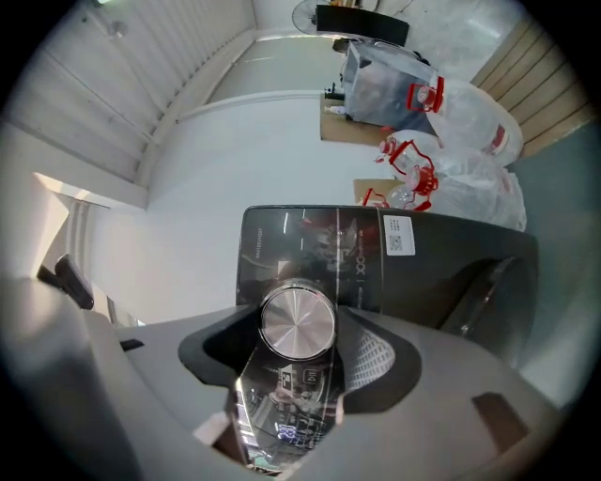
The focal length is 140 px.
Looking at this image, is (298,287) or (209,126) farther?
(209,126)

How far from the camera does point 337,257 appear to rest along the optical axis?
13.1 cm

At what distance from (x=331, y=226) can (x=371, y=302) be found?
0.083m

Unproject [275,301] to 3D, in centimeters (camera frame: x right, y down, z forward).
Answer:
(-2.0, 5.0, 10.8)

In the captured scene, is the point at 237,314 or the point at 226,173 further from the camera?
the point at 226,173

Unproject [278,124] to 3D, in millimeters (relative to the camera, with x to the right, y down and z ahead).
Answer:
(-191, -995, 1027)

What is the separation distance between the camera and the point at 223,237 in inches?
36.69

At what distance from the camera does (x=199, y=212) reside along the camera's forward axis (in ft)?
3.152

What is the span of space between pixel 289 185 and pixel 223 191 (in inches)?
20.27

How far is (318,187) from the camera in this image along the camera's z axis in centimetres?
94.5

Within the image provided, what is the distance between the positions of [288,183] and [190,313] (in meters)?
1.266

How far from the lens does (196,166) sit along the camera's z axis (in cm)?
101.4

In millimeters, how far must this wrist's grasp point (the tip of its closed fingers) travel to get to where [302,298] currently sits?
11

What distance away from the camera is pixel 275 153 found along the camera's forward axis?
0.990m

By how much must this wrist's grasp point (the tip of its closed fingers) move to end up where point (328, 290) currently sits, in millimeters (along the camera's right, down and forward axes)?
(34, -2, 27)

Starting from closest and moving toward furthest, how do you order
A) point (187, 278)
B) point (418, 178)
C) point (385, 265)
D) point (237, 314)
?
point (237, 314)
point (385, 265)
point (418, 178)
point (187, 278)

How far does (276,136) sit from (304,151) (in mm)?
290

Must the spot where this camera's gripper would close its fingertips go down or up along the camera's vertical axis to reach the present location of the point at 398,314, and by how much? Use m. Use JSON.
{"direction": "down", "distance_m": 0.028}

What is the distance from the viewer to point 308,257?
0.133 m

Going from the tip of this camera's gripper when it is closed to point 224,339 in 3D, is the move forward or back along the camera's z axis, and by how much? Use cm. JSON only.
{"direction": "back", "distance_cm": 4.0}

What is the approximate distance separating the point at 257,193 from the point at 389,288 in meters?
0.997

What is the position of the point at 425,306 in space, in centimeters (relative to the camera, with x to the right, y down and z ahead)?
(13.3, 7.2, 11.2)

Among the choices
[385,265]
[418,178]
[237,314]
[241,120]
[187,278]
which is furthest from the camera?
[241,120]

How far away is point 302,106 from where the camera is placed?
3.433 ft

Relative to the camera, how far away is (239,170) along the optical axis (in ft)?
3.234

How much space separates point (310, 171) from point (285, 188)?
21.8 cm

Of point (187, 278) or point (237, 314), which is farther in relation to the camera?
point (187, 278)
